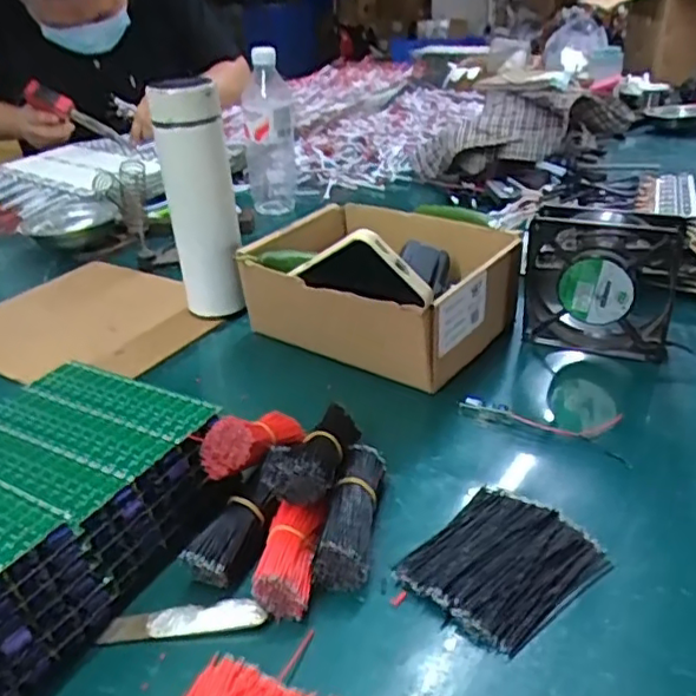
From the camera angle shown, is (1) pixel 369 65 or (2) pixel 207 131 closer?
(2) pixel 207 131

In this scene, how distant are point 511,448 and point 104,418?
28.4 centimetres

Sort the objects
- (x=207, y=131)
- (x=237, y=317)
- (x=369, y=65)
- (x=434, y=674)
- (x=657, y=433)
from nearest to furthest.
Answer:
(x=434, y=674) < (x=657, y=433) < (x=207, y=131) < (x=237, y=317) < (x=369, y=65)

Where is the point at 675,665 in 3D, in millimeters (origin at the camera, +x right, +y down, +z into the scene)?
(162, 157, 339)

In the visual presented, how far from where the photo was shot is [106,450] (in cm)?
42.1

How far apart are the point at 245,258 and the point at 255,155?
427 millimetres

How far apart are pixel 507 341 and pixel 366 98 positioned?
102.8 centimetres

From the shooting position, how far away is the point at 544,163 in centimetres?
94.7

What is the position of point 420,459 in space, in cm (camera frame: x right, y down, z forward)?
(5.2, 8.0, 49.1)

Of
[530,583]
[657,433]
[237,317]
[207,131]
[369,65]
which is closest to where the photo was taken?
[530,583]

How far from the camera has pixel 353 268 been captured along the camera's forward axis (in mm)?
529

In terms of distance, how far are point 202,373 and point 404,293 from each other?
212mm

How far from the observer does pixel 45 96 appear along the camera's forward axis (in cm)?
113.6

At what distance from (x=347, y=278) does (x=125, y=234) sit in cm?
45.9

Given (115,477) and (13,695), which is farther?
(115,477)

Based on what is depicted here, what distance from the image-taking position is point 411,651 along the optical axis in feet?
1.169

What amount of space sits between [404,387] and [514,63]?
4.103 ft

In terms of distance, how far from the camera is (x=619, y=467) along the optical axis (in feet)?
1.546

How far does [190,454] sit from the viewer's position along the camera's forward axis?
0.434 metres

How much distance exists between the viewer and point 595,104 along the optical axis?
3.196 feet

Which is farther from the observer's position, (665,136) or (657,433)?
(665,136)

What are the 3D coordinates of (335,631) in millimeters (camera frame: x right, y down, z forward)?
(-7, 154, 371)

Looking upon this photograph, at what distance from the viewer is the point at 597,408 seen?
0.624 meters
